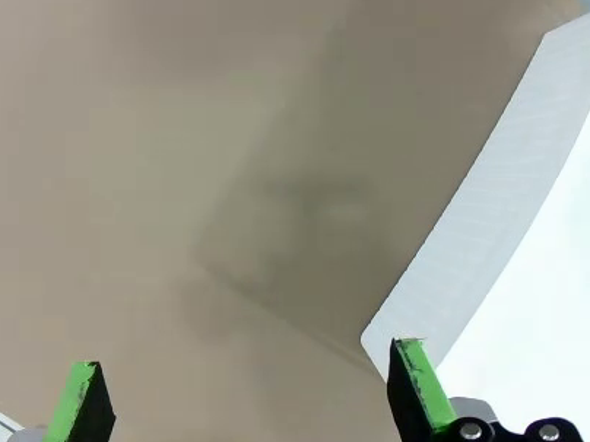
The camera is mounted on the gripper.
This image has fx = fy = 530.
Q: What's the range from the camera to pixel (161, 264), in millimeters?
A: 403 millimeters
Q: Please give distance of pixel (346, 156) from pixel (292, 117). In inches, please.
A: 1.9 inches
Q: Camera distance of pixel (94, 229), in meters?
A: 0.400 meters
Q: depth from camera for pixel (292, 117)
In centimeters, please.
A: 38.5 centimeters
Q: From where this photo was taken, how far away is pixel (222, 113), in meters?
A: 0.385 meters
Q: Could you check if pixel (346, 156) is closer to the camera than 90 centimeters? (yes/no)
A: Yes
